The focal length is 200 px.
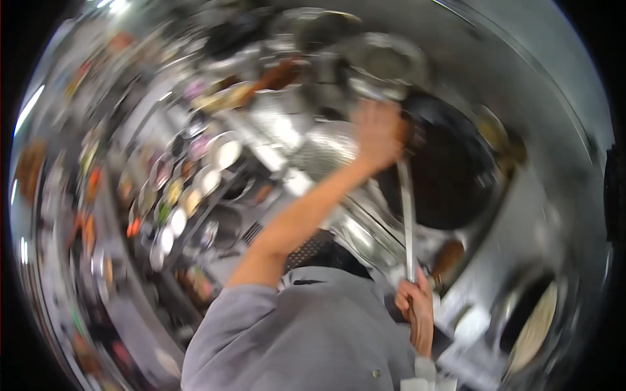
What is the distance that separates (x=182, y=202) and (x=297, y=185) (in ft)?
1.745

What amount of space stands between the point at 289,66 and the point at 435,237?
2.814ft

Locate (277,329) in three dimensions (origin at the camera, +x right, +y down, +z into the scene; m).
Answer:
(-0.048, 0.167, 0.206)

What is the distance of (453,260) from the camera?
1.984 ft

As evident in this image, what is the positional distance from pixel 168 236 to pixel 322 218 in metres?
0.798

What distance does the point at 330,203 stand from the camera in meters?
0.366

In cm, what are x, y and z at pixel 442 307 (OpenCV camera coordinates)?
(47.9, 42.3, 55.4)

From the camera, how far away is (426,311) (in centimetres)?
30.6

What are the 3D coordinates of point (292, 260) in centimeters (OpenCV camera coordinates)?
(-18.2, 50.2, 148.5)

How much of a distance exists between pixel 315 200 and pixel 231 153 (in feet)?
1.680

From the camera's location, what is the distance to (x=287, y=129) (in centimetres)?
85.5

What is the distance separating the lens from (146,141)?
195.2cm

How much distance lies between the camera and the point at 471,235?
58.5 centimetres

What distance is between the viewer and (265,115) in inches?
33.34

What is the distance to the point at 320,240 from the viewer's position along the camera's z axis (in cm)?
150.8

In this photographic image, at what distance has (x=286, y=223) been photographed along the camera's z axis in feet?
1.063

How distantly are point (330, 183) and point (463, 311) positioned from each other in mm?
735

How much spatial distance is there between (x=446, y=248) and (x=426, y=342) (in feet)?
1.403
